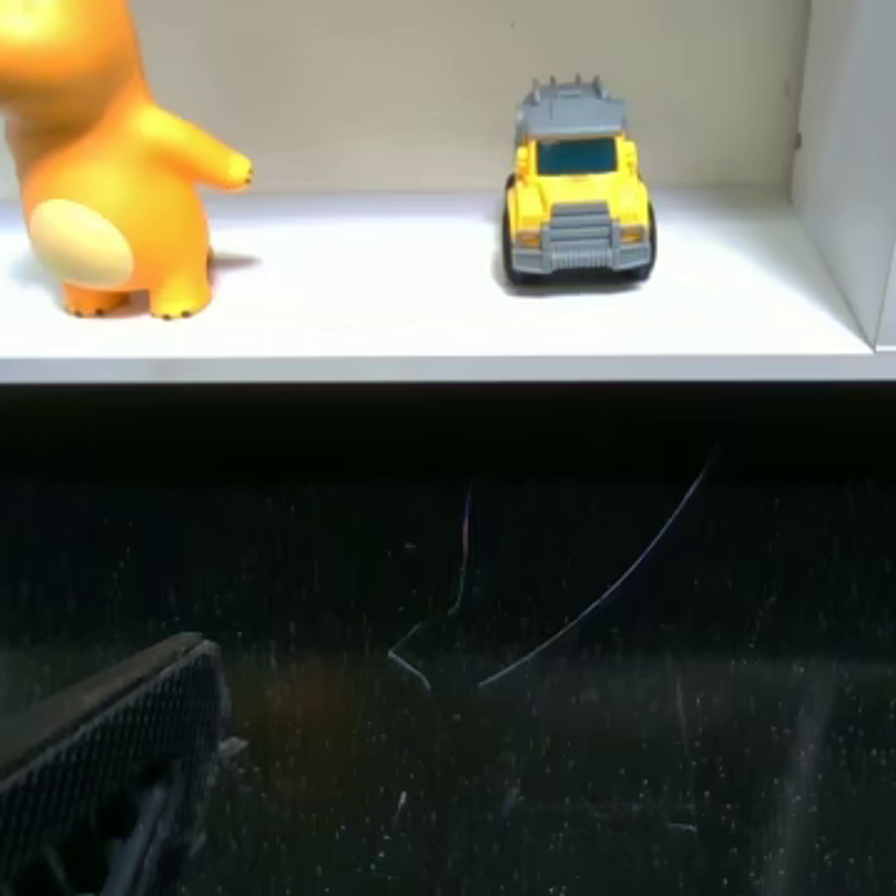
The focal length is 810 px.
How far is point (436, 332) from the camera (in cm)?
30.9
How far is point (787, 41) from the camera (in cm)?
40.3
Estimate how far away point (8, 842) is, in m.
0.066
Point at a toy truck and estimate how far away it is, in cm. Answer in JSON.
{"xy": [576, 215], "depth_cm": 31.7}
